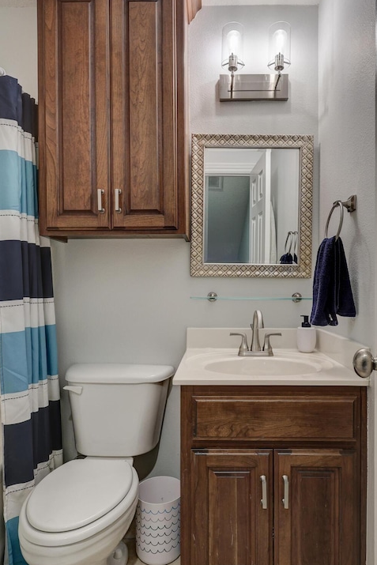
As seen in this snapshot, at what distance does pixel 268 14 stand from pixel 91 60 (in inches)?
35.9

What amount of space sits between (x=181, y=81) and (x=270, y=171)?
58cm

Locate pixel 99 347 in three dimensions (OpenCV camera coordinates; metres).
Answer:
(-0.43, 0.31, 1.99)

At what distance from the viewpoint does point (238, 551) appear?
1.38 metres

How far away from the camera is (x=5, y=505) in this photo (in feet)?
5.05

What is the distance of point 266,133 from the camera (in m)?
1.97

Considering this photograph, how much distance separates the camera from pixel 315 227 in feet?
6.41

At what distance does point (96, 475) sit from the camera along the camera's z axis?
1.50 meters

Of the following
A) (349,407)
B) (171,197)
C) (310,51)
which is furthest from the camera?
(310,51)

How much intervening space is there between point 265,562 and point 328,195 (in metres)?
1.46

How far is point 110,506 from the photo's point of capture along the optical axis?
4.31 ft

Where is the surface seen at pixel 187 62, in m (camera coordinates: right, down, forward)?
(0.00, -0.98, 1.86)

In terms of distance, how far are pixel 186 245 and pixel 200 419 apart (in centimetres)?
88

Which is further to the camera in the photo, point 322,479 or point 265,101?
point 265,101

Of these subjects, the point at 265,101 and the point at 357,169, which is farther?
the point at 265,101

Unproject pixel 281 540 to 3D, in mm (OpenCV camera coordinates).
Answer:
(319, 880, 1363)

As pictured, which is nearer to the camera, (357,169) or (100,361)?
(357,169)

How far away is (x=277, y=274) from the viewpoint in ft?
6.38

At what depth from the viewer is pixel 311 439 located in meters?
1.37

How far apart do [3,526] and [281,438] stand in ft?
3.79

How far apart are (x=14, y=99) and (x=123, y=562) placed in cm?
185

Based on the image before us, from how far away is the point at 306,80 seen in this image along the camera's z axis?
1.96 metres

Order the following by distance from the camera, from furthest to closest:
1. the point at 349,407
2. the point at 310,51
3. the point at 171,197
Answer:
1. the point at 310,51
2. the point at 171,197
3. the point at 349,407
